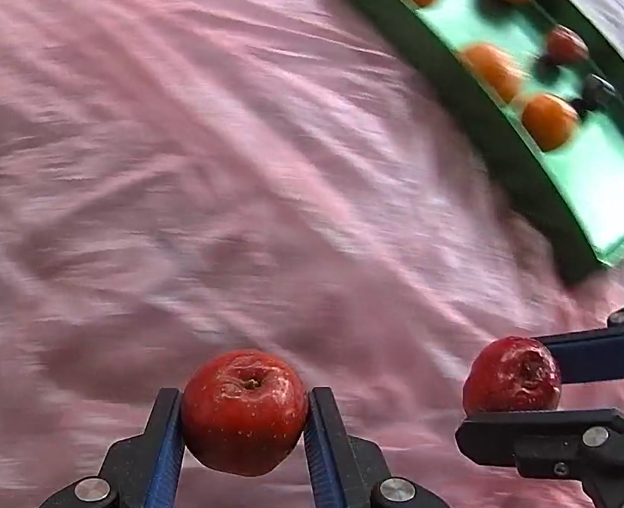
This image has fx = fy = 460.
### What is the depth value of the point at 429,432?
0.169 m.

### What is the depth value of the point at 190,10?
0.227 m.

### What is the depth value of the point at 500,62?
0.238 m.

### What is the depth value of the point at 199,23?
0.224 m.

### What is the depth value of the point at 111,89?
0.197 m.

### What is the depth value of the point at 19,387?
0.142 m.

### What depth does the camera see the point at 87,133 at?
0.187 m.

